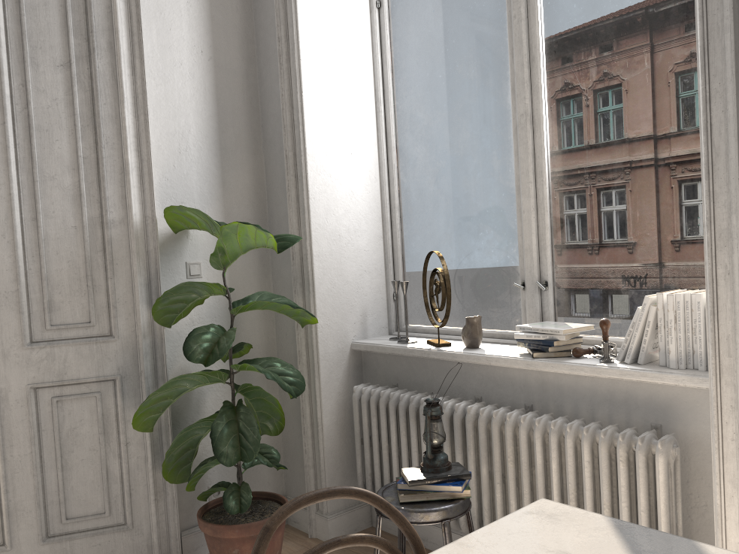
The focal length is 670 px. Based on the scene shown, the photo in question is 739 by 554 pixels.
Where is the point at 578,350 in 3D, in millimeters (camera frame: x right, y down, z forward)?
(765, 270, 2443)

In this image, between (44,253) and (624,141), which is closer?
(624,141)

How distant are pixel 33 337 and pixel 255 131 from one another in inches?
56.1

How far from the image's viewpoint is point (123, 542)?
117 inches

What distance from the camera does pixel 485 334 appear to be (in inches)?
119

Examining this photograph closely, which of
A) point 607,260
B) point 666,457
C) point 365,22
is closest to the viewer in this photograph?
point 666,457

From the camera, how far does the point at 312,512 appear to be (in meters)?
3.25

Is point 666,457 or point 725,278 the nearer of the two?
point 725,278

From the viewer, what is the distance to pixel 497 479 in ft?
8.26

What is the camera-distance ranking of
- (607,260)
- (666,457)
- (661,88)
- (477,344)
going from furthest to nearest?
(477,344) > (607,260) > (661,88) > (666,457)

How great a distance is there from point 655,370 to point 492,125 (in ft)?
4.28

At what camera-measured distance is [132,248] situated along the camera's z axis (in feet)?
9.67

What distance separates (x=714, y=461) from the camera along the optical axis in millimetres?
1819

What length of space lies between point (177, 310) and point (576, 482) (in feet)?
5.79

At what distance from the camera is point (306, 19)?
314 cm

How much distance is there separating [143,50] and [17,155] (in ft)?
2.30

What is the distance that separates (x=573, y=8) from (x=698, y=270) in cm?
112

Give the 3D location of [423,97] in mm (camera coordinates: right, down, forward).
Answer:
(262, -870, 3238)

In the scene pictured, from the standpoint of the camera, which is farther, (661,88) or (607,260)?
(607,260)

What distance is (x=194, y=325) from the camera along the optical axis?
314cm

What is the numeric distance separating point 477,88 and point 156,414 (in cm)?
199

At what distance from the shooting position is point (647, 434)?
211 centimetres

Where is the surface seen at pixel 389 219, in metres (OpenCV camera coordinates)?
(0.10, -0.30, 3.43)
